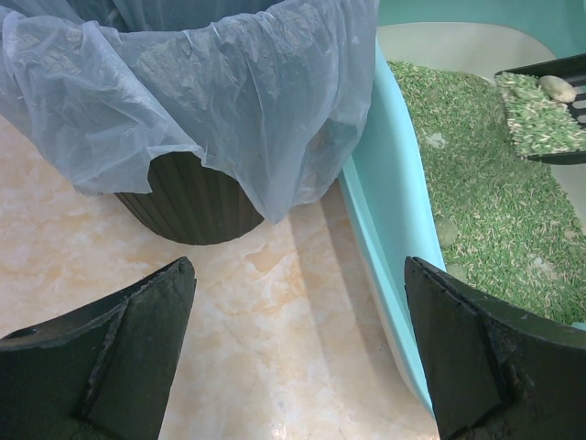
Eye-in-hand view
Question: From the camera, how far is the spot at pixel 462,73, in mm?
Answer: 518 mm

Question: Looking at this photo, what's the depth of the spot at pixel 388,115, in mm?
Answer: 288 mm

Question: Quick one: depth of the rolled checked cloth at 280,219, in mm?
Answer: No rolled checked cloth in this image

Question: Locate any box and estimate the distance from the camera (mm).
Answer: 394,211, 286 mm

